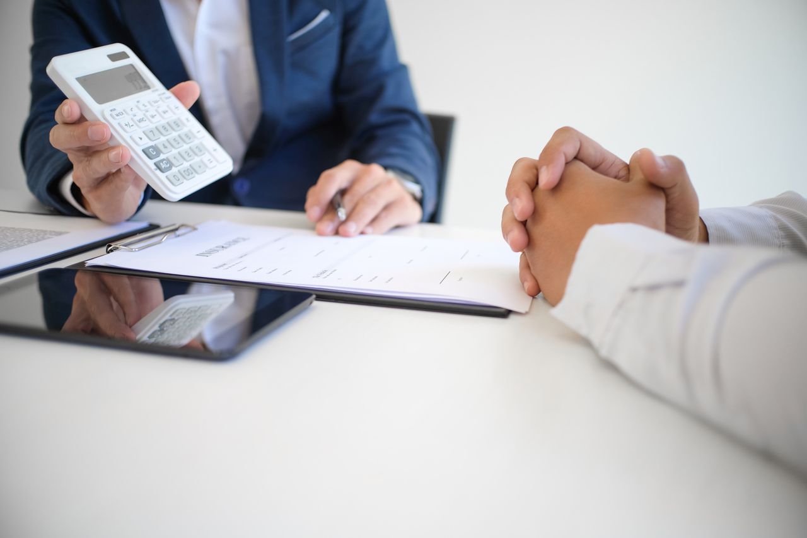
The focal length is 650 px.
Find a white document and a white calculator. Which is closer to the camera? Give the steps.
White document: pixel (339, 263), depth ~ 44.7 cm
White calculator: pixel (142, 118), depth ~ 49.2 cm
Compare the depths: 44.7 < 49.2
Closer: white document
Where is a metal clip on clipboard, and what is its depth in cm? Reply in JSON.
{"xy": [151, 238], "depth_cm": 50.6}
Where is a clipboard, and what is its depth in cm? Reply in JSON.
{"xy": [319, 295], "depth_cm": 39.0}
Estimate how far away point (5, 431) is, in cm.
26.6
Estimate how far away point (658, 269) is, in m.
0.292
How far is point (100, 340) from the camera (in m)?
0.319
